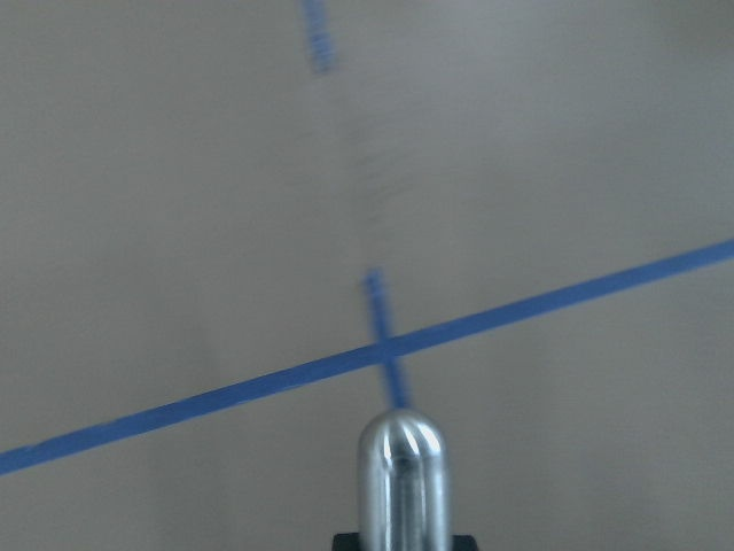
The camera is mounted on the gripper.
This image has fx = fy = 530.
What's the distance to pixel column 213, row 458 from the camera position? 25.1 centimeters
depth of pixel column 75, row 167 26.1 centimeters
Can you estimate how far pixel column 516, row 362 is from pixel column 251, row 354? 13.1 centimeters
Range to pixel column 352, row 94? 27.7 centimeters
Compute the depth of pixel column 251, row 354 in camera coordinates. 25.8 centimeters
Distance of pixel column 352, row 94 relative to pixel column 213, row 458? 19.3 centimeters
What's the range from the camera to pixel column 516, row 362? 26.8 centimeters
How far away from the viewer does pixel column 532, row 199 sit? 27.8 centimeters
